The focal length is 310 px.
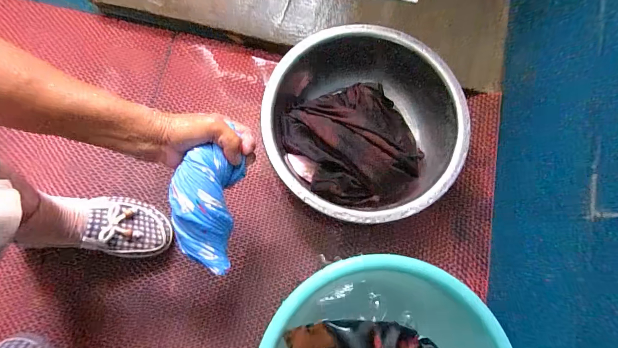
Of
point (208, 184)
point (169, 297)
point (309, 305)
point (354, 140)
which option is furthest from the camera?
point (169, 297)

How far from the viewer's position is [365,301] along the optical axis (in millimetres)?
399

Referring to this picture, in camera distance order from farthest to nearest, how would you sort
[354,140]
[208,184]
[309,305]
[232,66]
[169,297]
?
1. [232,66]
2. [169,297]
3. [354,140]
4. [309,305]
5. [208,184]

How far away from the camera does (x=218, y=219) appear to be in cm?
33.8

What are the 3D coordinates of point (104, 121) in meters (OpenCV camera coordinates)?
(-0.211, -0.054, 0.317)

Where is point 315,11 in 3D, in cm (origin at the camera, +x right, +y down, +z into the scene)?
(1.3, -31.3, 59.2)

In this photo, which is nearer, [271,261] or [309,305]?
[309,305]

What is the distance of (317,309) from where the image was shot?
1.285ft

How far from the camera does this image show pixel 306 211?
549 millimetres

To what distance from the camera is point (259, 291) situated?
0.517 metres

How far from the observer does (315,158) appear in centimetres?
48.2

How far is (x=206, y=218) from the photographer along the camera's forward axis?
1.092 feet

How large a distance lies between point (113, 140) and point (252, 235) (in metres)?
0.275

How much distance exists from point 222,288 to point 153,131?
0.984 ft

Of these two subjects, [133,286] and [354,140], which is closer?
[354,140]

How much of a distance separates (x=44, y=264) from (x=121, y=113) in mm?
362

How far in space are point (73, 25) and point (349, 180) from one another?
635 millimetres

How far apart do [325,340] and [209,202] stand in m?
0.226

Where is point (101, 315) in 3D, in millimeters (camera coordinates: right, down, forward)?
(-341, 232, 503)

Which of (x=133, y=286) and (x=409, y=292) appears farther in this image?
(x=133, y=286)

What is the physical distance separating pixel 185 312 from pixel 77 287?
0.603ft

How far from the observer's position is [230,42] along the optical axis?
593 millimetres

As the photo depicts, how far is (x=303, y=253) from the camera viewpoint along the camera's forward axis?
1.747ft
